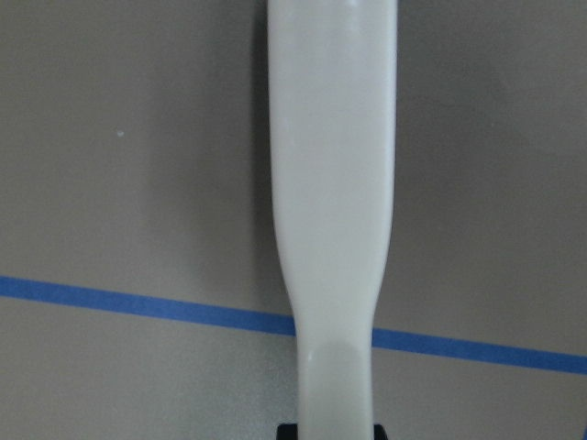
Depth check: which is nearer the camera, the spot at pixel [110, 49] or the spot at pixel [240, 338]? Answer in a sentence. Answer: The closer one is the spot at pixel [110, 49].
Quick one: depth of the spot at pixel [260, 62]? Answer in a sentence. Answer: It's roughly 18.4 cm from the lens.
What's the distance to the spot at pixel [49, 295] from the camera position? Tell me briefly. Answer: 20.1 cm, roughly.
